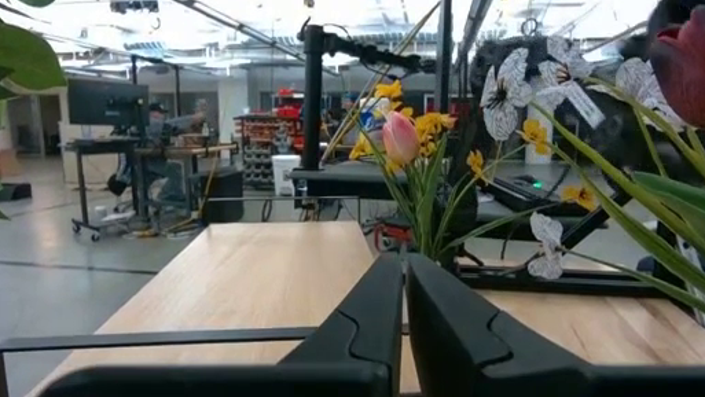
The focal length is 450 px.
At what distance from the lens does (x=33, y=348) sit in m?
0.202

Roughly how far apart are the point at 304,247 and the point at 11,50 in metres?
0.336

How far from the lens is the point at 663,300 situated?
2.344ft

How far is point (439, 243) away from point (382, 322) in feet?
2.342

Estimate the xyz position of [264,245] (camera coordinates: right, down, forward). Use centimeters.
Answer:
(-9.7, 5.2, 49.8)

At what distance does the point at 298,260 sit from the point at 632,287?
23.92 inches

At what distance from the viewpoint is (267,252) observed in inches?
18.57

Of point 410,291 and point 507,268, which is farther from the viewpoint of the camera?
point 507,268

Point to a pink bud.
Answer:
(399, 139)

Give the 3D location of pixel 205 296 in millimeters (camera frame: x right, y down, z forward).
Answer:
(-112, 74, 342)

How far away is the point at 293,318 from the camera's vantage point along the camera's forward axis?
0.301 m

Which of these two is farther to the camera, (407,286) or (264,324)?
(264,324)

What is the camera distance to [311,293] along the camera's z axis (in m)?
0.350

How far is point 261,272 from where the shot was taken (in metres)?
0.403

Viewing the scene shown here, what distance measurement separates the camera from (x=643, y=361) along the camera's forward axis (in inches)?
20.96

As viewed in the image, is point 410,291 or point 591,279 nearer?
point 410,291

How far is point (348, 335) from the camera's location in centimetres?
6.5

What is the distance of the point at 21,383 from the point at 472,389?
24.4 cm
